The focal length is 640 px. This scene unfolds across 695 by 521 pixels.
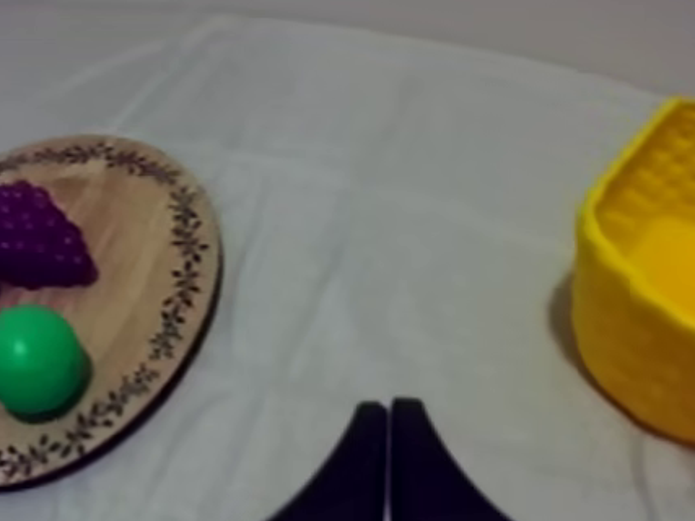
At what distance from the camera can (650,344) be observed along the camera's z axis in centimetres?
28.8

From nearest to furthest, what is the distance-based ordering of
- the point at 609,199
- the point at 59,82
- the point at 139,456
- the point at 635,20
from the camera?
the point at 139,456 < the point at 609,199 < the point at 635,20 < the point at 59,82

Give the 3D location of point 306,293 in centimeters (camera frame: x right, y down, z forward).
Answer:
(-2.6, 2.1, 40.0)

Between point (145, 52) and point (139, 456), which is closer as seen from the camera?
point (139, 456)

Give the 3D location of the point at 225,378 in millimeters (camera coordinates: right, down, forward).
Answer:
(-72, 68, 360)

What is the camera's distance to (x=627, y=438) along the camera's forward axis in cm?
33.1

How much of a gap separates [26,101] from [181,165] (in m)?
0.224

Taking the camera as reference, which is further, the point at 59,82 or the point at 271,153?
the point at 59,82

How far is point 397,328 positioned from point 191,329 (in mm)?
125

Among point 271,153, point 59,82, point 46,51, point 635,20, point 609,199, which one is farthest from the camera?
point 46,51

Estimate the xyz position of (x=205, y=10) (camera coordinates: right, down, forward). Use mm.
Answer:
(-160, -273, 646)

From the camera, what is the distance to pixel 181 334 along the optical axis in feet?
1.193

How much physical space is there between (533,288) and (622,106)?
0.817ft

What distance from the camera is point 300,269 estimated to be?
41.3 cm

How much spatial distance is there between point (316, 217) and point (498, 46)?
284 millimetres

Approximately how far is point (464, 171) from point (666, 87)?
0.260m

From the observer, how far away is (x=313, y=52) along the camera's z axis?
0.584 m

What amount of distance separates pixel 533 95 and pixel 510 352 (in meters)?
0.277

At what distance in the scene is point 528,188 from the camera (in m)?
0.463

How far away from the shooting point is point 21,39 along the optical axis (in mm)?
629

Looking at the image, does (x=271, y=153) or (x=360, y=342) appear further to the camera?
(x=271, y=153)

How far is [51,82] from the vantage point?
1.862ft

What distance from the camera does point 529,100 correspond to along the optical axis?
1.765 ft
